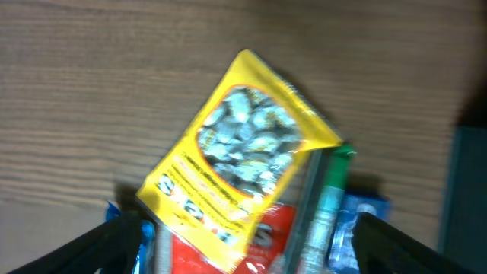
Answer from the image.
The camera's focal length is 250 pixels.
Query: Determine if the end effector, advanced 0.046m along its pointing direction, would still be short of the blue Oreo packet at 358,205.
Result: Yes.
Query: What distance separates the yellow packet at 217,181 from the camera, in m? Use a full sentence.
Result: The range from the camera to the yellow packet at 217,181 is 0.211m.
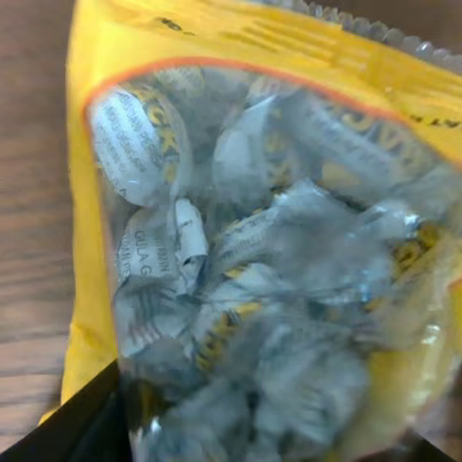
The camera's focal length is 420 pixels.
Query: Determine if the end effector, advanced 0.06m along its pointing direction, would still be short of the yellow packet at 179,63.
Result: No.
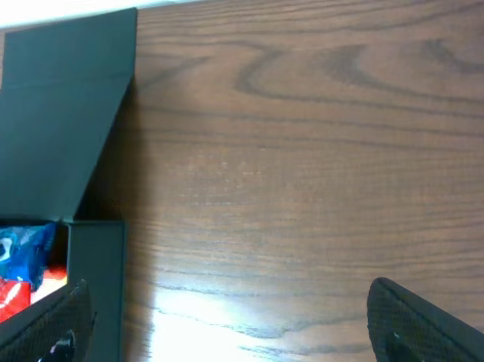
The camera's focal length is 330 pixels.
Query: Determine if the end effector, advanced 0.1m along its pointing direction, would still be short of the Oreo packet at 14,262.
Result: Yes.
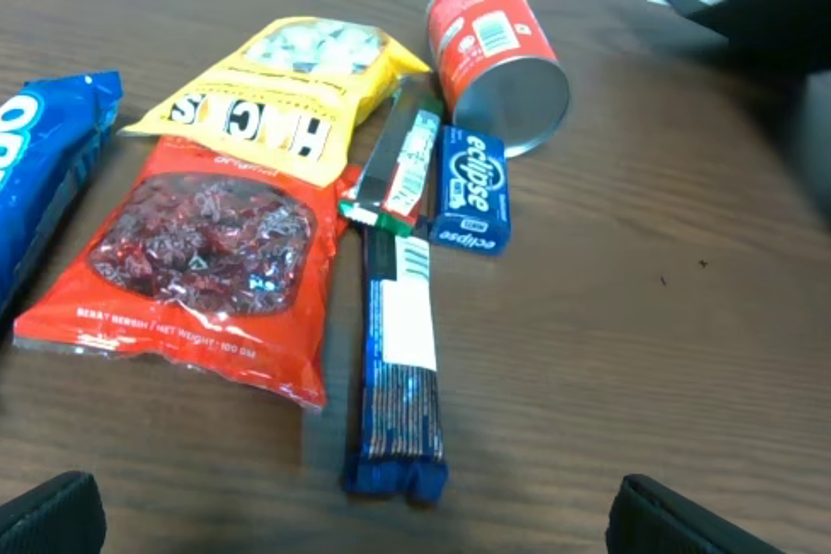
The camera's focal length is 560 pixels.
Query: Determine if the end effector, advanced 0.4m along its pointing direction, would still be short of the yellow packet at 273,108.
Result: No.
